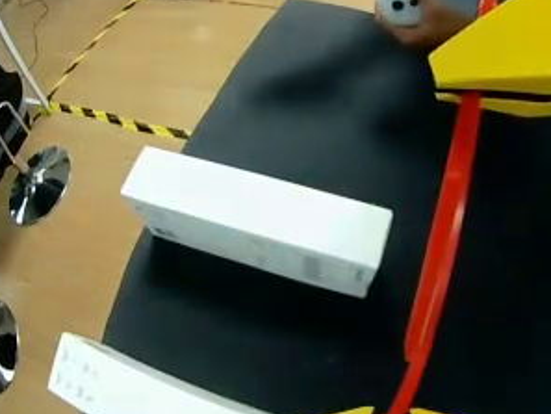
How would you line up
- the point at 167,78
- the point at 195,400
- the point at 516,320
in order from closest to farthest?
the point at 195,400
the point at 516,320
the point at 167,78

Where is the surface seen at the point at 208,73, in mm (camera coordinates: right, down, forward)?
(-337, -608, 1743)

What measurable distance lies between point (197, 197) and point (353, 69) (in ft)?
1.193

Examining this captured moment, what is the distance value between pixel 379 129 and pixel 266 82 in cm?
19.4

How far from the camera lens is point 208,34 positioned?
6.215ft

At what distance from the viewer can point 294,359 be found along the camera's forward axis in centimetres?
41.0

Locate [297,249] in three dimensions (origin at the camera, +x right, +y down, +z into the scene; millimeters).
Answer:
(20, 39, 361)

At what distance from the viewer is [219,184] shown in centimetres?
39.1

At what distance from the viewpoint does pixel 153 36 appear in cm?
194.1

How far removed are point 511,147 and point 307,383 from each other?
0.450 m

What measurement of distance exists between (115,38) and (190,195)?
2.053 m

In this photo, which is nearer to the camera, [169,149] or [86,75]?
[169,149]

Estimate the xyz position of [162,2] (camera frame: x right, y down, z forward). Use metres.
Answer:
(-0.770, -1.216, 2.111)

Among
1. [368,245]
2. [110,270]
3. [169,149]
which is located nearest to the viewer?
[368,245]

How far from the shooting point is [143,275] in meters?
0.473

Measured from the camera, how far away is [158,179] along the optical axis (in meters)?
0.402

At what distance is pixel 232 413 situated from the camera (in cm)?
29.2

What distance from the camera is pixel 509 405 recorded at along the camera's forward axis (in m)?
0.352

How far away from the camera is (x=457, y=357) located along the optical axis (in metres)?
0.388

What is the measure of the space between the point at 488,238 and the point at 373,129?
0.224 meters

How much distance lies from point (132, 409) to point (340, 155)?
1.308 feet

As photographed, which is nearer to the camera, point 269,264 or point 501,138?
point 269,264

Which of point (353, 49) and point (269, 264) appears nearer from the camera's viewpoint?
point (269, 264)
